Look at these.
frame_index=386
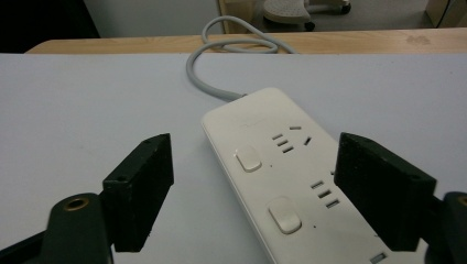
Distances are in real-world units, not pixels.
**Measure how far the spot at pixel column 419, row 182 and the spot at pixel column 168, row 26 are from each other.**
~148.1 cm

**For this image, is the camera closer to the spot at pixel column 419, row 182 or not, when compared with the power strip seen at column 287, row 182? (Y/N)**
Y

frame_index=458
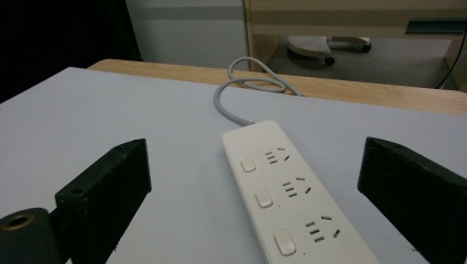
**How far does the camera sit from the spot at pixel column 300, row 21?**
I'd say 125.9 cm.

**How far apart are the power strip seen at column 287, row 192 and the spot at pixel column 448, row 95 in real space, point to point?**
About 33.7 cm, straight-line.

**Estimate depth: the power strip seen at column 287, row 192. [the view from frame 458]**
About 20.9 cm.

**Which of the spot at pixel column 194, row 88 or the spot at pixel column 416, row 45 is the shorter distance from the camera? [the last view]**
Closer: the spot at pixel column 194, row 88

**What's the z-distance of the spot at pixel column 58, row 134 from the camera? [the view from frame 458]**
Looks like 37.2 cm.

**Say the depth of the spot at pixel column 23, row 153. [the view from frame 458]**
Roughly 34.6 cm from the viewpoint.

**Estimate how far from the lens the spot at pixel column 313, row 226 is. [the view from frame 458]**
Looks like 18.4 cm.

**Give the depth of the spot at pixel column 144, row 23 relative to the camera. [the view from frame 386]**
About 136.0 cm from the camera.

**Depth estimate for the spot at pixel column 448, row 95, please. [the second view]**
Estimated at 36.1 cm.

